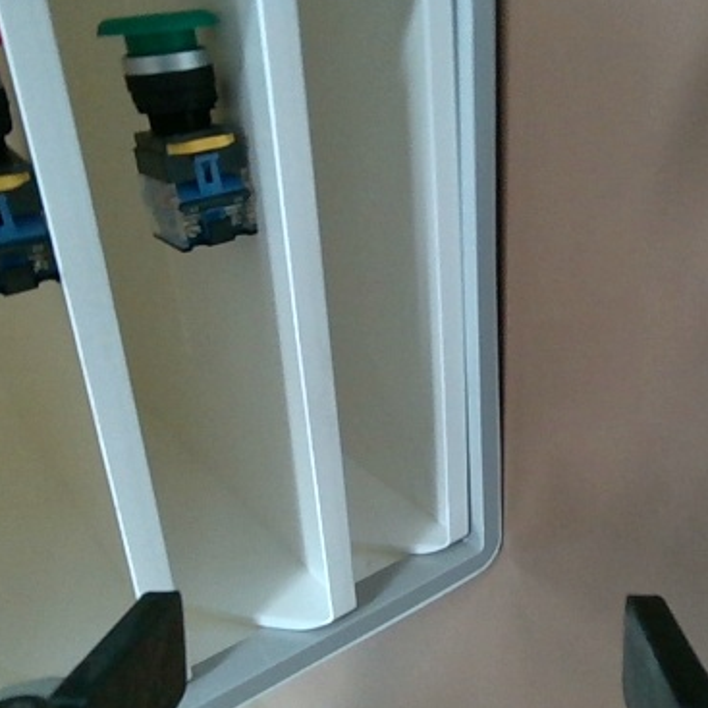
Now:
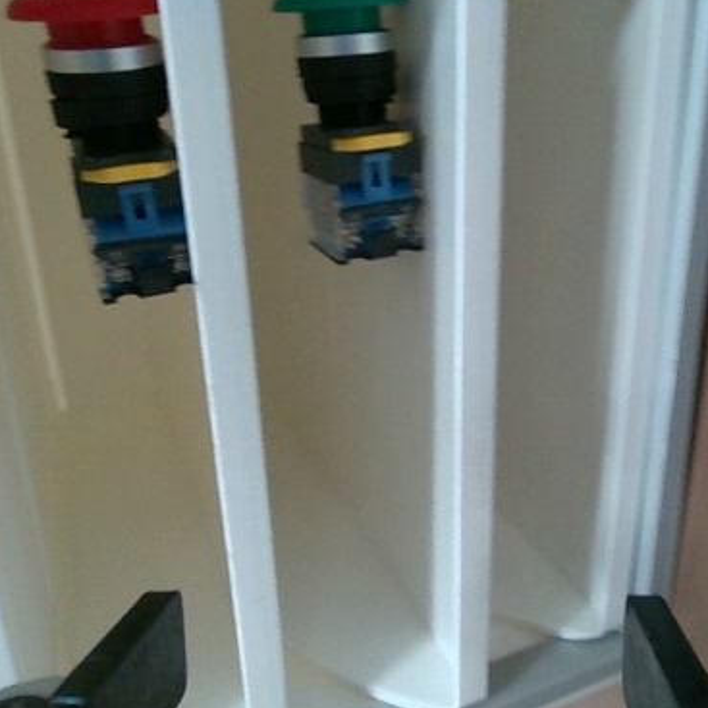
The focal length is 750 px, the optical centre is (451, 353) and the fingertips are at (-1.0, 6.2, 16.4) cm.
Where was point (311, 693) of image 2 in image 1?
[205, 631]
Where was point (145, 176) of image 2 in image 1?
[0, 188]
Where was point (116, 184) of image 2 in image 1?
out of view
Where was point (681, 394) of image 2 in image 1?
[487, 337]
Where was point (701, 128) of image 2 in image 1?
[473, 118]
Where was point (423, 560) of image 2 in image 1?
[289, 503]
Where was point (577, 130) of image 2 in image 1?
[378, 122]
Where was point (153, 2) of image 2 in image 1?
out of view
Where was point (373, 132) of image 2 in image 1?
[201, 135]
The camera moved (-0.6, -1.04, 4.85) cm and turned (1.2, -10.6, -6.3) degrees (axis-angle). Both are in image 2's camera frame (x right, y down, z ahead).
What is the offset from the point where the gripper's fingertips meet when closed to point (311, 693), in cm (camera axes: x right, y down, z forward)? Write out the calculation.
Same point in image 1: (205, 631)
Lens distortion: small
With the camera's turn undone = (205, 631) rotated by (-1.2, 10.6, 6.3) degrees = (322, 616)
Shift in y = 616 - 693 = -77 px
Pixels from centre = 616 - 353 = 263 px
Depth = (focal length * move down - pixels from centre * move ahead) / shift = (750 * (-1.04) - 263 * 4.85) / (-77) = (-780 - 1275.55) / (-77) = -2055.55 / (-77) = 26.7 cm
Right of the camera = (x - centre x) * depth / focal length = (311 - 451) * 26.7 / 750 = -5.0 cm
Down from the camera = (y - centre y) * depth / focal length = (693 - 353) * 26.7 / 750 = 12.1 cm
From the fingertips = (right, down, depth) - fingertips = (-5.0, 12.1, 26.7) - (-1.0, 6.2, 16.4) = (-4.0, 5.9, 10.3) cm
Would closing now pinch that exact spot? no
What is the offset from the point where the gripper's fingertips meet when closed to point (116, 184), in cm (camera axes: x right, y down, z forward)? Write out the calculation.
Same point in image 1: out of view, so can't triangulate
Depth ~ 19.2 cm
Right of the camera = (x - centre x) * depth / focal length = (116 - 451) * 19.2 / 750 = -8.6 cm
Down from the camera = (y - centre y) * depth / focal length = (184 - 353) * 19.2 / 750 = -4.3 cm
From the fingertips = (right, down, depth) - fingertips = (-8.6, -4.3, 19.2) - (-1.0, 6.2, 16.4) = (-7.6, -10.5, 2.8) cm
Would closing now pinch that exact spot? no
